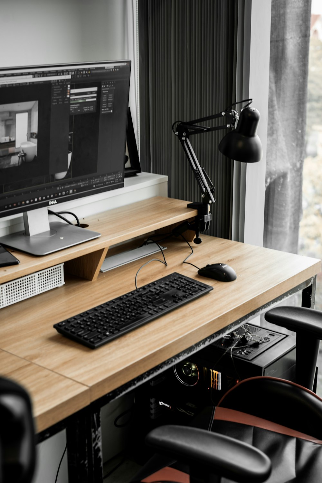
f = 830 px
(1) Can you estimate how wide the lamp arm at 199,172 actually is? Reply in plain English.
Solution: My estimate is 0.04m.
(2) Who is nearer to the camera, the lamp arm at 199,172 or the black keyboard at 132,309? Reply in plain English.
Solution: The black keyboard is closer.
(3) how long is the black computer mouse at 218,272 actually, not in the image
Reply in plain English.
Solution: That's around 0.11m.
